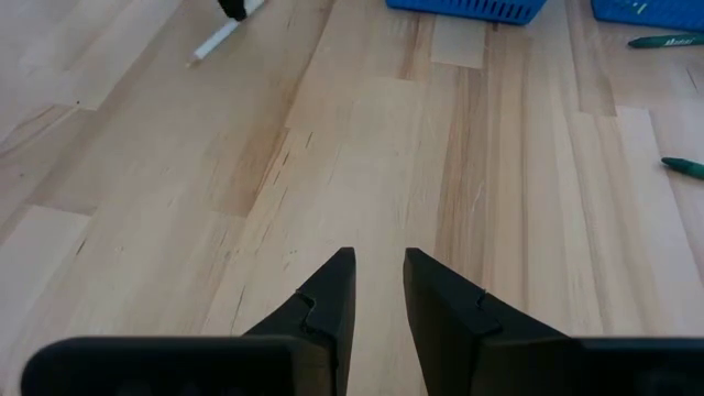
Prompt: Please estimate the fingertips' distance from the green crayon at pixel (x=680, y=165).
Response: 23.8 cm

